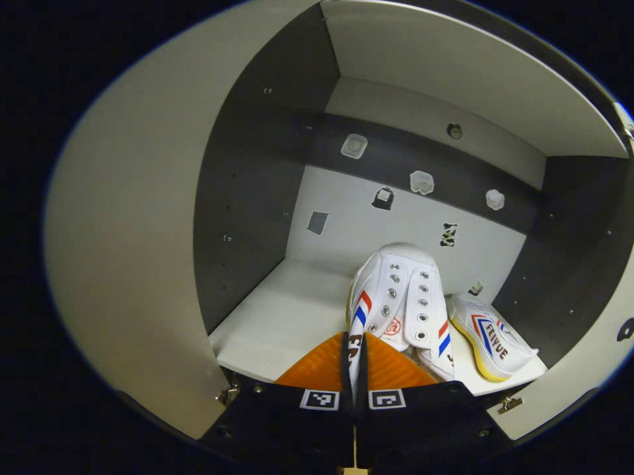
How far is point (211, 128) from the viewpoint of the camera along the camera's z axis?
3.71 inches

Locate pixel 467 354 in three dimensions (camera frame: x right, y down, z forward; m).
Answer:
(0.197, 0.188, 0.191)

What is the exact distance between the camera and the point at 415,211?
1.025 feet

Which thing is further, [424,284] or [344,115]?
[344,115]

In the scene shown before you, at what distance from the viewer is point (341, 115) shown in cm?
28.7

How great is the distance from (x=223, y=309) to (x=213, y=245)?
93mm

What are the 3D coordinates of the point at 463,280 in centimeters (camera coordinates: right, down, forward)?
(28.4, 9.8, 33.2)

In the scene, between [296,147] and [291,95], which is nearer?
[291,95]

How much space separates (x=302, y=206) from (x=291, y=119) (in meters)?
0.170

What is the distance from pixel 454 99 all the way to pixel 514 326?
0.492 meters

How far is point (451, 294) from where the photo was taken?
34.5 cm

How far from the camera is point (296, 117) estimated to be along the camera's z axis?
219 mm

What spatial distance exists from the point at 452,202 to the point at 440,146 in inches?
4.35

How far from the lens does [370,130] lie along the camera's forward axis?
28.6 centimetres

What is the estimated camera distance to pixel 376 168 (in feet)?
0.997

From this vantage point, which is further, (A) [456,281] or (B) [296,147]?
(A) [456,281]

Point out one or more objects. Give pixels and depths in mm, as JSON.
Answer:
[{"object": "white shoe", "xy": [404, 297], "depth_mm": 156}]

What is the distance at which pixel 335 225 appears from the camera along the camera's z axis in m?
0.347
